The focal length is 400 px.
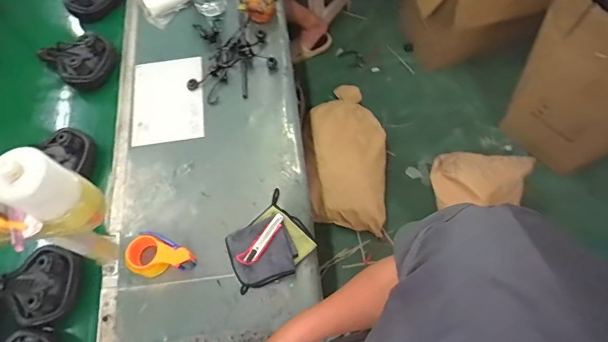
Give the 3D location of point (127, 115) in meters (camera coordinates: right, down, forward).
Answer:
(-0.519, -0.163, 1.163)

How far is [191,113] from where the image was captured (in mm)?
1177

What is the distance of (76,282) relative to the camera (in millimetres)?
972

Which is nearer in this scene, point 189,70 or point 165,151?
point 165,151

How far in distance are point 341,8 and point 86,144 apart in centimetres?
177.3

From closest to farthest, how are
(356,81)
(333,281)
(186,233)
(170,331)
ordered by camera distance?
(170,331) < (186,233) < (333,281) < (356,81)

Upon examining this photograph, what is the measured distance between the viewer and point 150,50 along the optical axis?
51.68 inches

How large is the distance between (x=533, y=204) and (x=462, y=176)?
42.9 centimetres

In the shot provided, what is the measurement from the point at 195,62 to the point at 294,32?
97.0cm

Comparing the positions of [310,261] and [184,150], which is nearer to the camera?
[310,261]

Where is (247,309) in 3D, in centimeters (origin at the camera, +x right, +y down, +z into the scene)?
(-13.4, 33.0, 94.2)

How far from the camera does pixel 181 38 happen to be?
4.304 ft

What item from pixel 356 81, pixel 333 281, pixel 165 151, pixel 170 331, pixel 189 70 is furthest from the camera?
pixel 356 81

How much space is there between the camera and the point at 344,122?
1.672m

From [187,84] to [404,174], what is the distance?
102.5 cm

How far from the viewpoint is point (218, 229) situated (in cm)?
101.7

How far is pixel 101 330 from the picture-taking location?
93.2cm

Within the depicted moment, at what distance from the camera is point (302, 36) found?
6.831 ft

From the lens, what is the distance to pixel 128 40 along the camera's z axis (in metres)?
1.282

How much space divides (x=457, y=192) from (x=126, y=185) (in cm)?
109.2

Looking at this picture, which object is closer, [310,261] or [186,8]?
[310,261]

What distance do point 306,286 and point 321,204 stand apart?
2.232ft

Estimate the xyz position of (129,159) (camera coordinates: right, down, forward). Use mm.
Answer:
(-489, -31, 1107)
